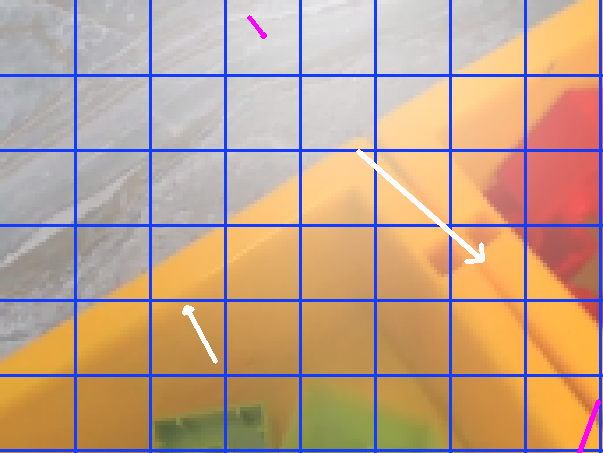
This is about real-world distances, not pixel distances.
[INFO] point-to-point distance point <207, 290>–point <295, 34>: 0.149 metres
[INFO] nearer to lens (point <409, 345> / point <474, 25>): Point <409, 345>
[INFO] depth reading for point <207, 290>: 0.148 metres
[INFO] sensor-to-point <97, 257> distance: 0.236 metres
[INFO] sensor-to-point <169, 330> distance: 0.152 metres
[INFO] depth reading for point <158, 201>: 0.243 metres
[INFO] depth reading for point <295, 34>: 0.268 metres
